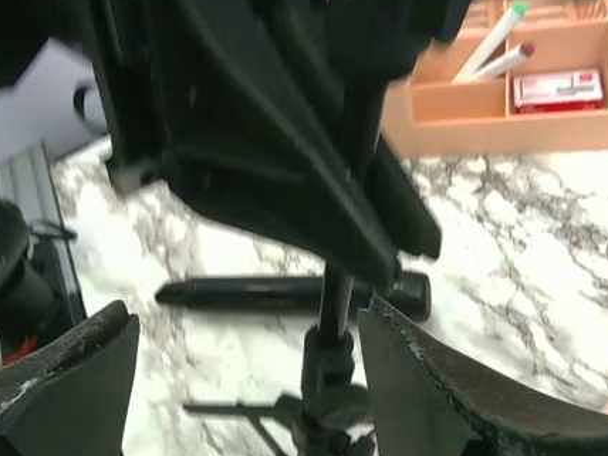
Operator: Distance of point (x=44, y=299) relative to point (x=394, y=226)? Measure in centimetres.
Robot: Approx. 43.2 centimetres
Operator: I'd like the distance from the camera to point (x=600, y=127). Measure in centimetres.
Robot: Approx. 48.2 centimetres
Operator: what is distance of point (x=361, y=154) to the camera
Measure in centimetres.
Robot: Approx. 15.2 centimetres
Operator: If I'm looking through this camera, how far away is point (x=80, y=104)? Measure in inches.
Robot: Approx. 27.9 inches
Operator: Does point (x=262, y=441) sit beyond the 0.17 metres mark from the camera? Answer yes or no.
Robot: Yes
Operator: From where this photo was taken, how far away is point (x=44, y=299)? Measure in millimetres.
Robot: Approx. 496 millimetres
